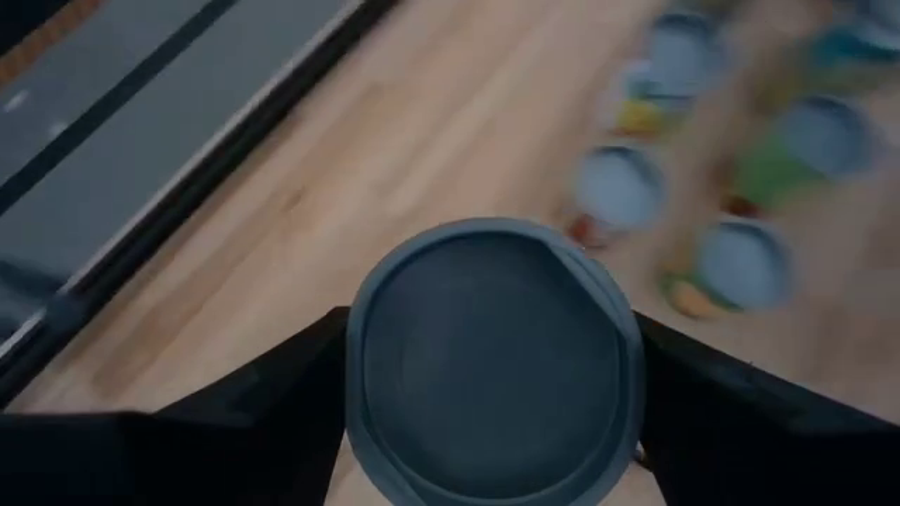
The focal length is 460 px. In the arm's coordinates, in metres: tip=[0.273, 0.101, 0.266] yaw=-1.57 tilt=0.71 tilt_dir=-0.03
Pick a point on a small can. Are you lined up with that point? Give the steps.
Small can: at (813, 149)
Going straight down, the gripper lands at: (495, 337)
Offset right in the picture ~ 0.234 m
Offset up in the picture ~ 0.154 m
Picture right, in the arm's axes = (cos(yaw), sin(yaw)) = (cos(-1.57), sin(-1.57)) = (0.001, -1.000)
Picture up, in the arm's axes = (-sin(yaw), cos(yaw)) = (1.000, 0.001)
Move = offset right * picture right + offset up * picture up = 0.234 * (0.001, -1.000) + 0.154 * (1.000, 0.001) = (0.154, -0.234) m
New position = tip + move = (0.273, 0.101) + (0.154, -0.234) = (0.427, -0.133) m
Length of the move = sqrt(0.154**2 + (-0.234)**2) = 0.280 m
Lined up (within 0.02 m)? 0.280 >= 0.02, so no
